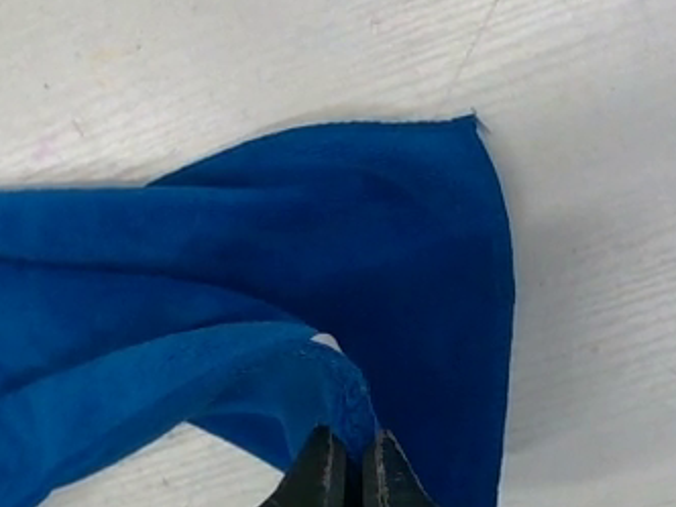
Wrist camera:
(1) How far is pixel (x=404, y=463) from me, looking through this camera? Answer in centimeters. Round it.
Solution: around 12 cm
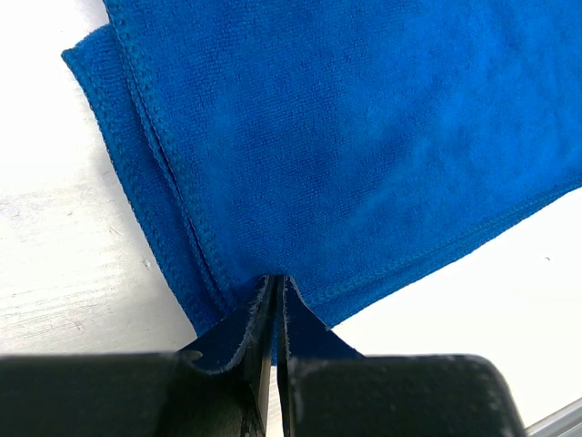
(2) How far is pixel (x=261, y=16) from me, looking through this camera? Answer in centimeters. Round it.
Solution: around 12 cm
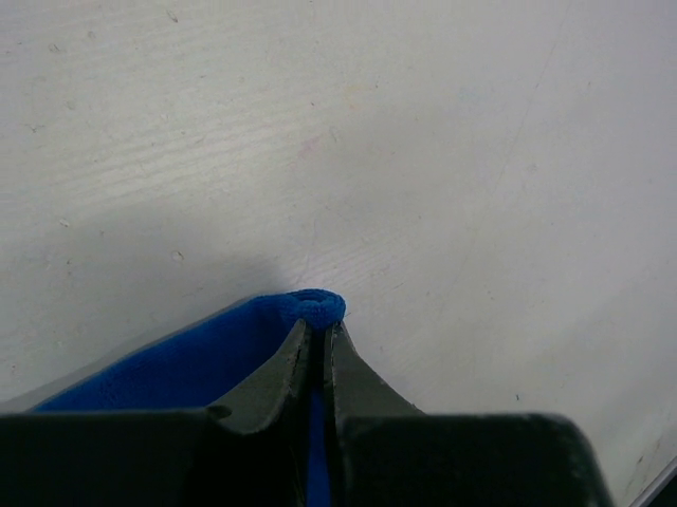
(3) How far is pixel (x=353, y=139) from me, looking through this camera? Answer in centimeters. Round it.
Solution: around 20 cm
